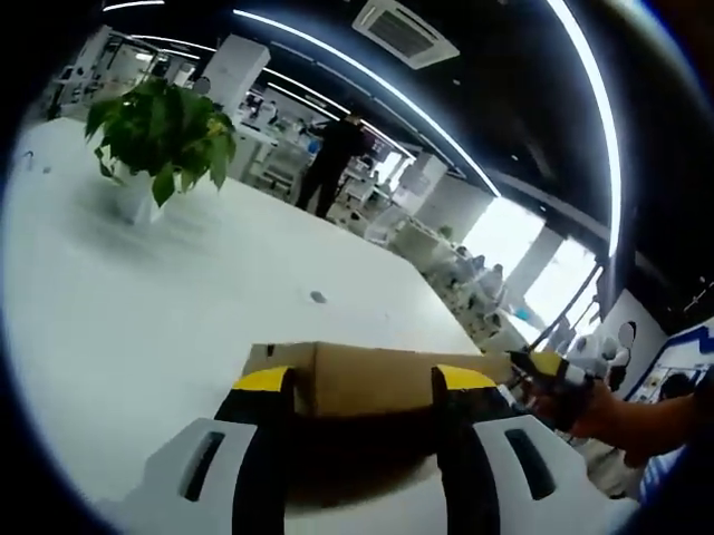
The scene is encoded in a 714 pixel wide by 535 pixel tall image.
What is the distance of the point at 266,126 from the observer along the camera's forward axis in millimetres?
4107

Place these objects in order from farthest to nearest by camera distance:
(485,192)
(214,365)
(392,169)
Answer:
(392,169)
(485,192)
(214,365)

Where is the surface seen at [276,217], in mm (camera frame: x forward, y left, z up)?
(774, 315, 165)

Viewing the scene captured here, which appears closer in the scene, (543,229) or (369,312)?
(369,312)

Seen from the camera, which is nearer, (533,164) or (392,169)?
(533,164)

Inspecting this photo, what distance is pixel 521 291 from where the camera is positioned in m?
3.994

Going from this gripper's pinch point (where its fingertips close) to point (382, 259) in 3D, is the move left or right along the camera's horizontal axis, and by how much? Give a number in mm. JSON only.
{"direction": "right", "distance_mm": 77}

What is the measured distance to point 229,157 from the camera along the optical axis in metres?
0.422

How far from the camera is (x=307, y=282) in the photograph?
56.0cm

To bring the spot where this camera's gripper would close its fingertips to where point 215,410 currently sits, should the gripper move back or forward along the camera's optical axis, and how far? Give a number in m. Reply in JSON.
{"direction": "forward", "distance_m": 0.072}

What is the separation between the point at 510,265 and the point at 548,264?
2.870ft

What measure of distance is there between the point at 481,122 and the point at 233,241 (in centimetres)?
384.2

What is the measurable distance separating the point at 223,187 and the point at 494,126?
367.0cm

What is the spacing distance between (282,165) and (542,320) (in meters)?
5.086

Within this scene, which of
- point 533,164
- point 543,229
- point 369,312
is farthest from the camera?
point 543,229

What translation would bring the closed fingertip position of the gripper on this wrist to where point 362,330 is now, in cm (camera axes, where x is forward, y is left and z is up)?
(40.1, 0.6, -10.0)

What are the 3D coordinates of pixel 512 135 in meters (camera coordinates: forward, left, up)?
(2.617, -2.192, 1.935)

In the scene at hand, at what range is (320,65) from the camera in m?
3.504

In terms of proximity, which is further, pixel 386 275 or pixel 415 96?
pixel 415 96

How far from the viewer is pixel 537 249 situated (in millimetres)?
3994

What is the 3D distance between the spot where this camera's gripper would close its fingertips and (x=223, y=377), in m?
0.240

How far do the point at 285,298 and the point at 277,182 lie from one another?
2.873 meters

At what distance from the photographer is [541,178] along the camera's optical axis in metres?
3.098

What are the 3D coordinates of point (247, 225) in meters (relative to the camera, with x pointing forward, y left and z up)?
(0.605, 0.339, 0.112)

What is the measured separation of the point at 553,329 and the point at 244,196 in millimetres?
1435

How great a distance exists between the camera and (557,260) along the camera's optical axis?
358.8 cm

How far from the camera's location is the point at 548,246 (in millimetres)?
3800
